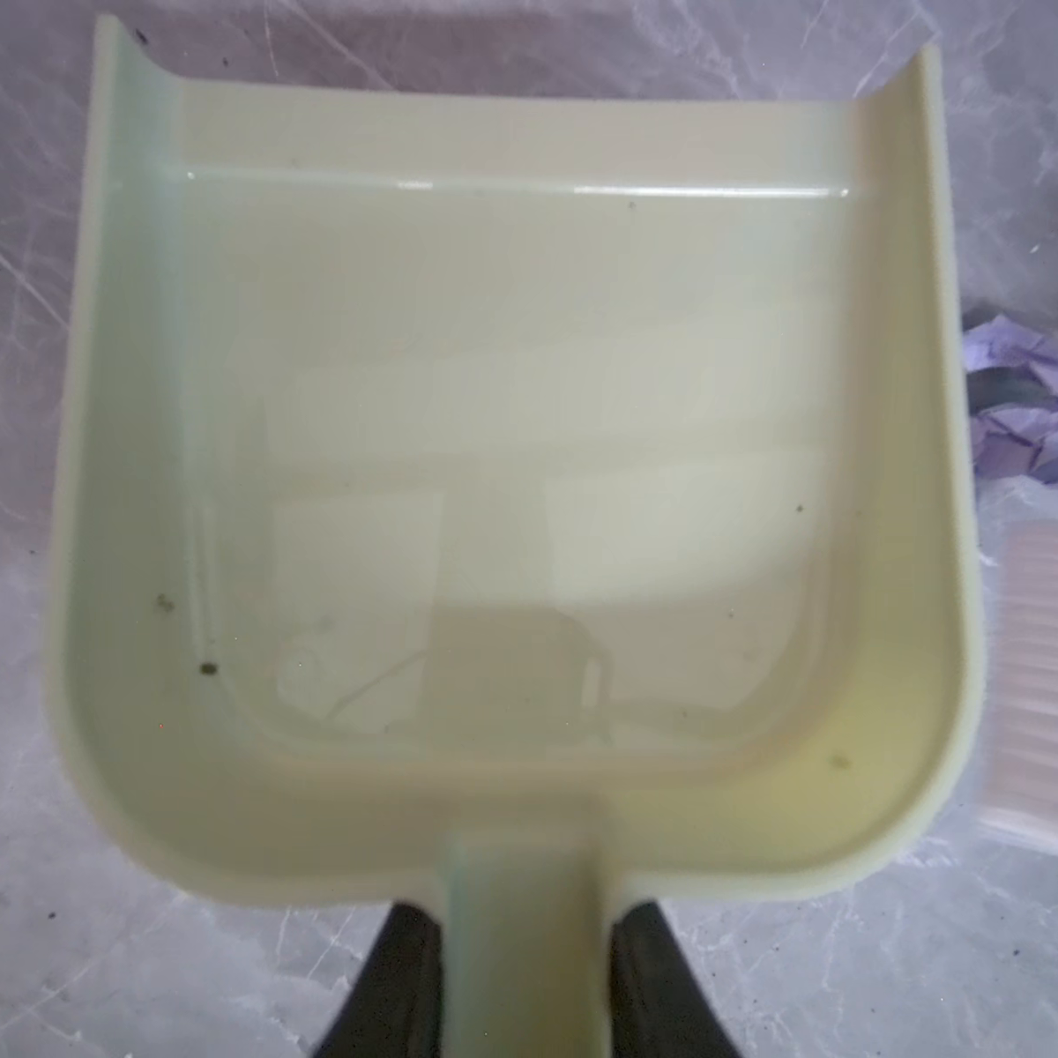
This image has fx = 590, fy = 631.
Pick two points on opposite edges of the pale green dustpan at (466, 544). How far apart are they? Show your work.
Physical span ≈ 12.1 cm
Edge pixels: (54, 528), (977, 566)
Span in pixels = √((977 − 54)² + (566 − 528)²) = 924 px
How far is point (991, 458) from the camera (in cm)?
18.3
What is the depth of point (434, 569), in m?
0.103
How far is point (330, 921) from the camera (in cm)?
18.5
